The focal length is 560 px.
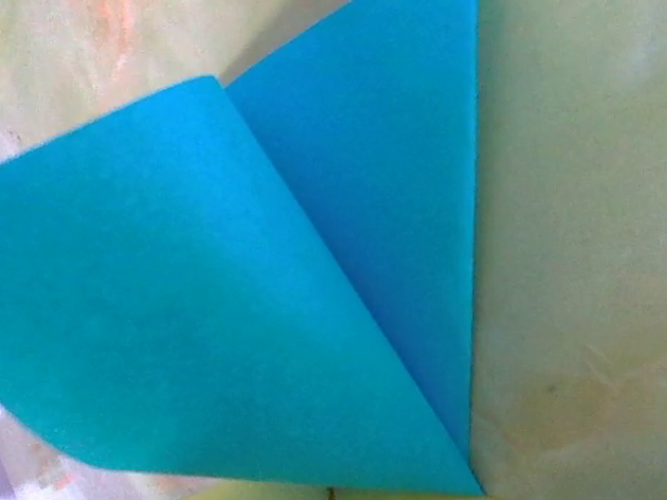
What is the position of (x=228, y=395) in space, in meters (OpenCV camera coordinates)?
(-0.011, 0.016, 0.061)

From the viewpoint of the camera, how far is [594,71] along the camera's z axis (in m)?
0.05

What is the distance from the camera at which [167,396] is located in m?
0.06

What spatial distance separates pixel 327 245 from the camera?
0.07 meters

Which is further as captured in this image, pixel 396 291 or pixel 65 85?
pixel 65 85

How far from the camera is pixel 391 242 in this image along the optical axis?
64 millimetres

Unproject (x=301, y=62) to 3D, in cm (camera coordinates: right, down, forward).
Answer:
(-0.4, -2.1, 6.4)

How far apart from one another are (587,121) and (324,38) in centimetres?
2.9

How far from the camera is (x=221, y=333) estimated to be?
0.06m

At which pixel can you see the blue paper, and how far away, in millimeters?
(190, 296), 56 millimeters

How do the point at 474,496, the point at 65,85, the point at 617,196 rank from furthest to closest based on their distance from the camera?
the point at 65,85, the point at 474,496, the point at 617,196

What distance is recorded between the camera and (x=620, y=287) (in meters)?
0.05

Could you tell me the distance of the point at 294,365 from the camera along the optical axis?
0.197 feet

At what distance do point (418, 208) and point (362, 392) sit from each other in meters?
0.02

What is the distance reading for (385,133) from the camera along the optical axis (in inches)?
2.36

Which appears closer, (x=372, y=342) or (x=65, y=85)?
(x=372, y=342)

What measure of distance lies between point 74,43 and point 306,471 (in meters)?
0.10

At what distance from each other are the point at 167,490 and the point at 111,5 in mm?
140
